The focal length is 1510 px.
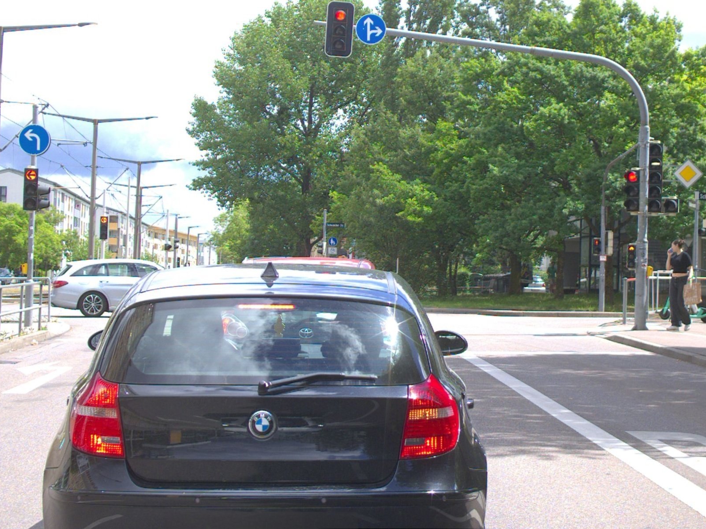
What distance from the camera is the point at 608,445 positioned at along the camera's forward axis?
39.7 feet

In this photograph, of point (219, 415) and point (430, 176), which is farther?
point (430, 176)

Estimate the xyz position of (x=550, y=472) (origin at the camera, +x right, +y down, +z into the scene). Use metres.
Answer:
(1.36, 1.43, 10.45)

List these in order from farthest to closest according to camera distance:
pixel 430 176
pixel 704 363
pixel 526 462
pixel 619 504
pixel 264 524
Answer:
pixel 430 176, pixel 704 363, pixel 526 462, pixel 619 504, pixel 264 524

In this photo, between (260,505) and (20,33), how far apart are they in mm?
49502

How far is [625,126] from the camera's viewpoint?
5644 cm

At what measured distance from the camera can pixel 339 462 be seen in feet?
17.4

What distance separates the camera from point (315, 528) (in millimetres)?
5251

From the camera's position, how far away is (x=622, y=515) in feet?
28.9

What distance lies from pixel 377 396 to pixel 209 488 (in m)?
0.68

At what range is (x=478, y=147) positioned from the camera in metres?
64.9

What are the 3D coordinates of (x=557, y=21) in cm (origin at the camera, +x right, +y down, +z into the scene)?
(798, -944, 5913)

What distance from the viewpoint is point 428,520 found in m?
5.31

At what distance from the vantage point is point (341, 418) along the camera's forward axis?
17.5ft

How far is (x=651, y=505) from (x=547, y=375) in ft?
32.3

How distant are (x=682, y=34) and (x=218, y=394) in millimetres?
56593

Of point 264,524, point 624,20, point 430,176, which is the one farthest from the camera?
point 430,176

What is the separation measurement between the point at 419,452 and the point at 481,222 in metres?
62.2

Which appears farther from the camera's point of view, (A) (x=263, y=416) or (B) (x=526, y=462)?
(B) (x=526, y=462)

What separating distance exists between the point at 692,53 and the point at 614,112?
4.12 m

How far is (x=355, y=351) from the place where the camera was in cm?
669

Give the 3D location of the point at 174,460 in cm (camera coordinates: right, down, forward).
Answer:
(-62, 68, 527)

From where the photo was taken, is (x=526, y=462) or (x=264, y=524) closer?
(x=264, y=524)
